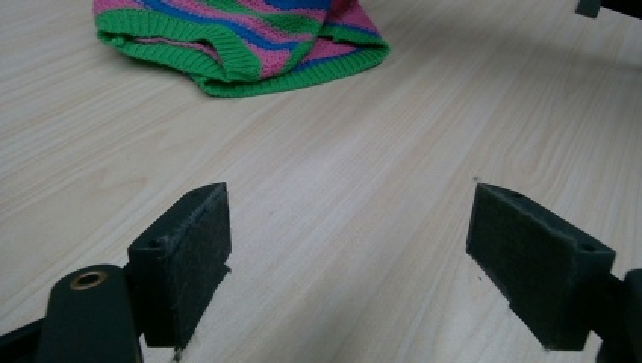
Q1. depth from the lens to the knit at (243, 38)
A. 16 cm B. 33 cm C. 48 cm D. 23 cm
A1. D.

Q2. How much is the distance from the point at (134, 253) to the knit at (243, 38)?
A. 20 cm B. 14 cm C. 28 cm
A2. A.

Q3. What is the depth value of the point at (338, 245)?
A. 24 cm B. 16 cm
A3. B.

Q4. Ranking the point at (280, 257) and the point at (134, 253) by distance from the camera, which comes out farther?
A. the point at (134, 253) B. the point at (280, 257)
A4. B.

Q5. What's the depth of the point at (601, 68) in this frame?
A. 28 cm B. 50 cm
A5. A.

